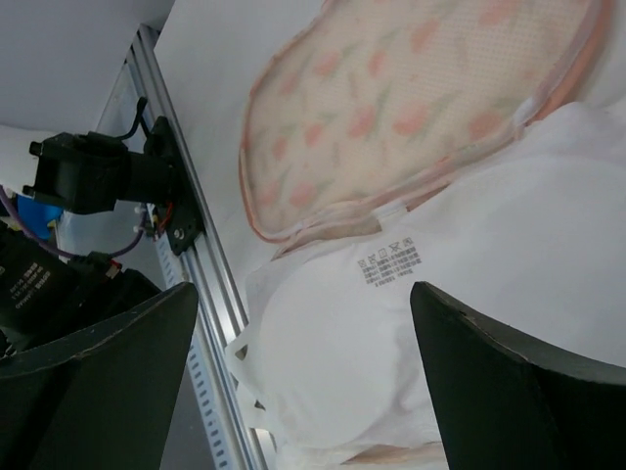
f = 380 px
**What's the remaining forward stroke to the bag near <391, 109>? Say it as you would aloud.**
One hundred sixty-seven millimetres.

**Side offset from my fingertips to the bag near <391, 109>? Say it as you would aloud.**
Right sixty-one millimetres.

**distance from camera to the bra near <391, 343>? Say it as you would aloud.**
Two hundred twenty-three millimetres.

